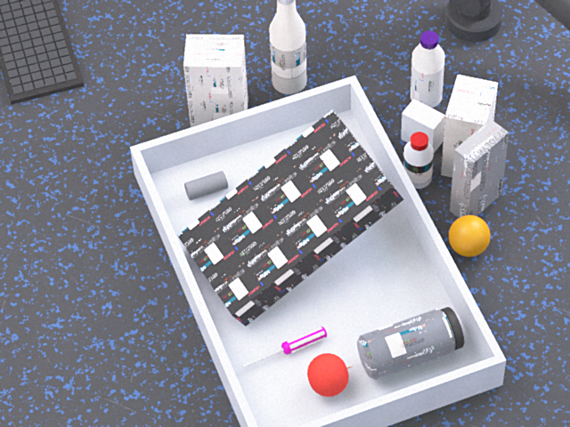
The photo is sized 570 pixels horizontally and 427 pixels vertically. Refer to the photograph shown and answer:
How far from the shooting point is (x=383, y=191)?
2.805m

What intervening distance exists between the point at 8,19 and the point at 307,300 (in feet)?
2.611

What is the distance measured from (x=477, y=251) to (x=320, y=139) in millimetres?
310

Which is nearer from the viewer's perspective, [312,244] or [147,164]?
[312,244]

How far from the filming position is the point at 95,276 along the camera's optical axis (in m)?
2.941

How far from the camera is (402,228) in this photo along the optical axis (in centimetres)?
297.5

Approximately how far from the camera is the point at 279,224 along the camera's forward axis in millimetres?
2853

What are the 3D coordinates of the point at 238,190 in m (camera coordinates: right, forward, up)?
(-0.075, 2.905, 0.036)

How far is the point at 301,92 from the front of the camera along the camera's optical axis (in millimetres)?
3149

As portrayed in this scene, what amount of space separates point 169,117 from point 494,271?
62.7 cm

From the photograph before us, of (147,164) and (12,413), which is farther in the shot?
(147,164)

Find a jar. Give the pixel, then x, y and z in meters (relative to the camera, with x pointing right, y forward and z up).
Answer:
[410, 342], at (0.191, 2.769, -0.197)

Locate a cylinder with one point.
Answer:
[206,185]

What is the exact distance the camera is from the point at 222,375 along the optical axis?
279.6 cm

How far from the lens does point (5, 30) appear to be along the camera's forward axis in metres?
3.231

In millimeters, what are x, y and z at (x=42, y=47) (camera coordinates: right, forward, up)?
(-427, 3202, 292)

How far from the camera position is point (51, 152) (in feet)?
10.134

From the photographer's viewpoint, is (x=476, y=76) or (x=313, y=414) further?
(x=476, y=76)

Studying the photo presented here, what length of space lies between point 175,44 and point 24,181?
1.251 feet
